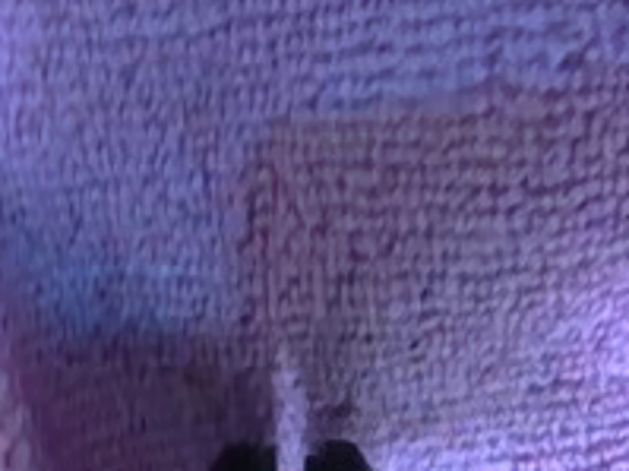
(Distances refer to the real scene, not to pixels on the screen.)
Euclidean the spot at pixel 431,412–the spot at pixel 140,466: 28 millimeters
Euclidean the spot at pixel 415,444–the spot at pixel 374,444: 4 millimeters
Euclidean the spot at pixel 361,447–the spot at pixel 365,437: 1 millimeter
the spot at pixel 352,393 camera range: 94 millimeters
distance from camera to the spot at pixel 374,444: 96 millimeters
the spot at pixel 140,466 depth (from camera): 98 millimeters
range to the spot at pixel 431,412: 95 millimeters
